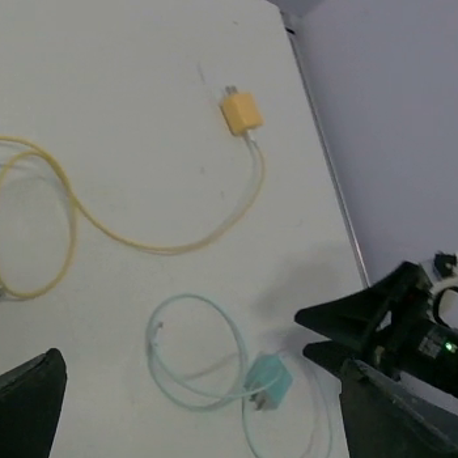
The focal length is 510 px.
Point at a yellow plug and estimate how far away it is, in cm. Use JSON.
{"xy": [240, 107], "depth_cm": 62.5}
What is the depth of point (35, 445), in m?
0.128
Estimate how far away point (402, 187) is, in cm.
80.7
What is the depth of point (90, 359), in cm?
42.5
